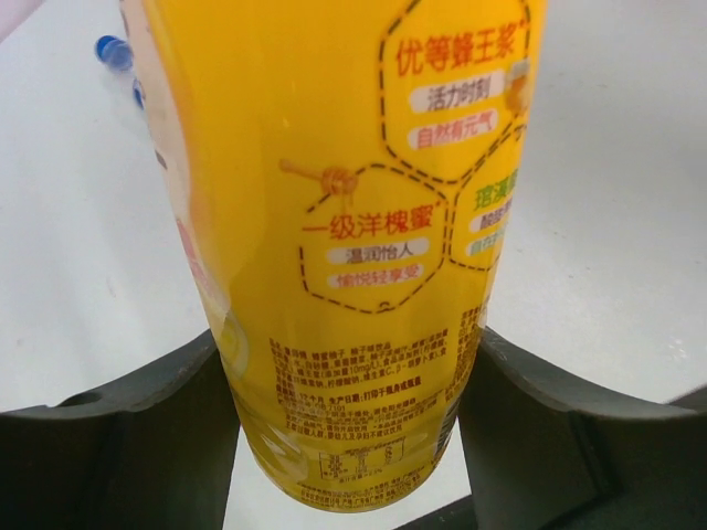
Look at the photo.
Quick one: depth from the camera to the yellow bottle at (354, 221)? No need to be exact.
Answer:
~61mm.
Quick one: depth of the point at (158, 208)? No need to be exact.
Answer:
~442mm.
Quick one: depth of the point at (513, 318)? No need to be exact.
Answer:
~323mm.
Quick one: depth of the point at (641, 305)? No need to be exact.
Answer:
~298mm.
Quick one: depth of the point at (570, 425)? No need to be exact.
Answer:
~65mm.
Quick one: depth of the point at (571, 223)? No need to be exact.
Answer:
~317mm.
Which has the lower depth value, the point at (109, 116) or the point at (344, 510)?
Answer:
The point at (344, 510).
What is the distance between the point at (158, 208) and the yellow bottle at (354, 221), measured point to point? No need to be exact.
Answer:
~436mm.
